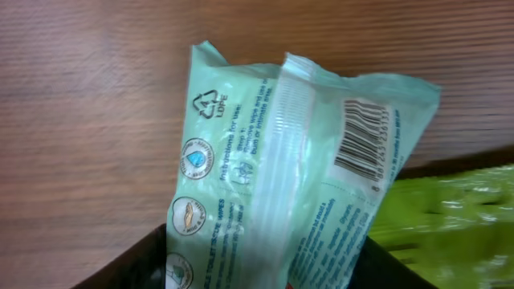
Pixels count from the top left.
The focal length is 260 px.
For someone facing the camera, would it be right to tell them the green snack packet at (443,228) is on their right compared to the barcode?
No
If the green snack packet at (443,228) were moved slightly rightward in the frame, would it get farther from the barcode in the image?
Yes
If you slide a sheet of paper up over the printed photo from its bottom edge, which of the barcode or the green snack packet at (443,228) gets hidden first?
The green snack packet
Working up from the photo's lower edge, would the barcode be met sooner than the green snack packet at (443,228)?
No
